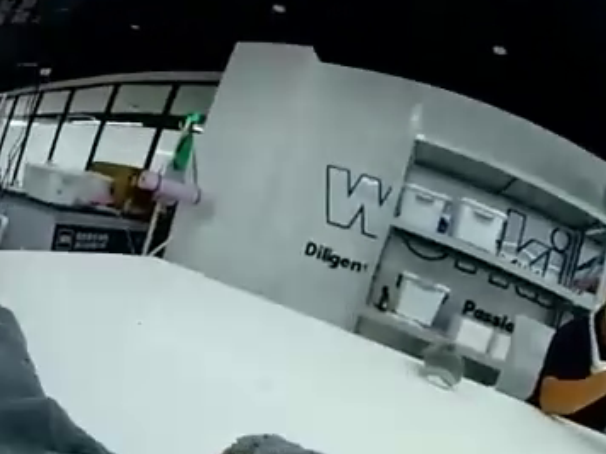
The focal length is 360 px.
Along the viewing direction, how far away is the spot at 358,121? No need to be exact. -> 279 centimeters
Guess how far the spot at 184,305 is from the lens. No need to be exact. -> 73 centimeters
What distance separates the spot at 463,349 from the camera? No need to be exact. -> 189 centimeters
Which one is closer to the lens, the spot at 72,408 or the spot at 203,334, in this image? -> the spot at 72,408
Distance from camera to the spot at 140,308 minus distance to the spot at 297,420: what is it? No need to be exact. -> 22 centimeters
